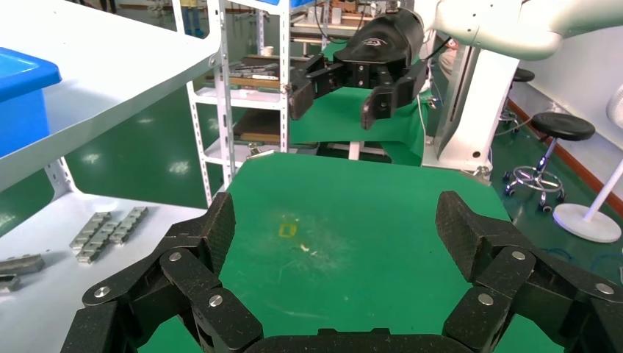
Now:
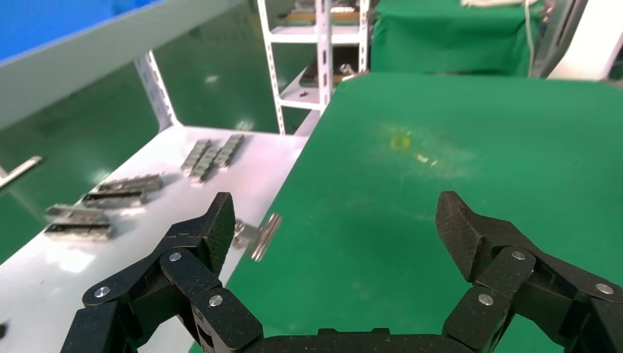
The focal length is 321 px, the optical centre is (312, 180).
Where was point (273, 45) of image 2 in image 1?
[198, 105]
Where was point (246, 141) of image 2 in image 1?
[149, 215]
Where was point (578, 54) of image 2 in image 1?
[467, 129]
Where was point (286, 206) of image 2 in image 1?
hidden
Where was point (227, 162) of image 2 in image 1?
[123, 239]
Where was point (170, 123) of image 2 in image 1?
[68, 190]
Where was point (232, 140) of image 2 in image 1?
[134, 213]
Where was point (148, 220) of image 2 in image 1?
[16, 310]
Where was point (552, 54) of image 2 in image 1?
[446, 130]
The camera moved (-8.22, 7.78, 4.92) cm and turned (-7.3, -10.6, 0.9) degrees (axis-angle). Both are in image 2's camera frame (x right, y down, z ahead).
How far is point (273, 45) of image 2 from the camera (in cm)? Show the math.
Same point in image 1: (198, 105)
Lens distortion: small
Corrected for the turn = (198, 105) rotated by (7.3, 10.6, -0.9) degrees = (257, 66)
Disparity in y = 66 - 45 = 21 px
Pixels from centre = 66 - 180 = -114 px
Depth = (focal length * move down - pixels from centre * move ahead) / disparity = (321 * 7.78 - (-114) * 4.92) / 21 = (2497.38 - (-560.88)) / 21 = 3058.26 / 21 = 145.6 cm
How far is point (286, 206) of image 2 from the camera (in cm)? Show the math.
Same point in image 1: hidden, so can't triangulate
Estimated depth ≈ 43.5 cm
